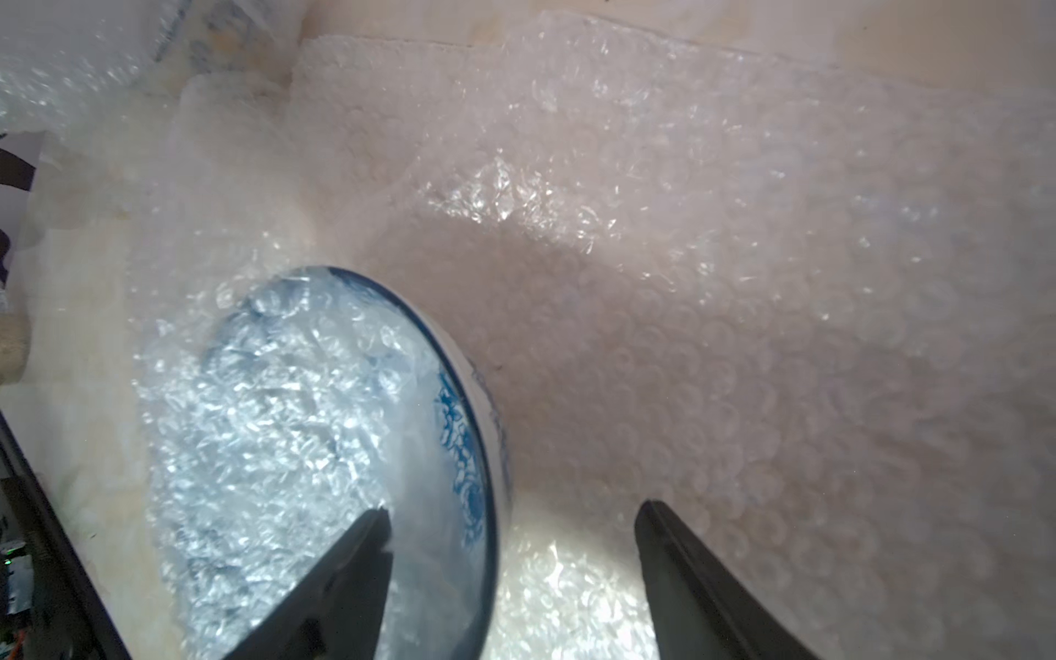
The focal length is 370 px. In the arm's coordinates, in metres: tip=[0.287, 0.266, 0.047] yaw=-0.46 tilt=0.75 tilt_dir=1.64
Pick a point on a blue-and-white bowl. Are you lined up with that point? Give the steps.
Blue-and-white bowl: pixel (457, 433)
Where the gripper would land, going straight down: (519, 532)
Offset right in the image ≈ -0.008 m
Offset up in the image ≈ 0.024 m
Image right, in the arm's axes = (cos(yaw), sin(yaw)) = (cos(-0.46), sin(-0.46)) = (0.896, -0.444)
Image up, in the arm's axes = (-sin(yaw), cos(yaw)) = (0.444, 0.896)
Move = offset right × image right + offset up × image up = -0.008 × (0.896, -0.444) + 0.024 × (0.444, 0.896) = (0.003, 0.025) m
Goal = tip + move = (0.287, 0.266) + (0.003, 0.025) = (0.290, 0.291) m
Distance to move = √(0.003² + 0.025²) = 0.025 m
Lined up (within 0.02 m)? 0.025 ≥ 0.02, so no
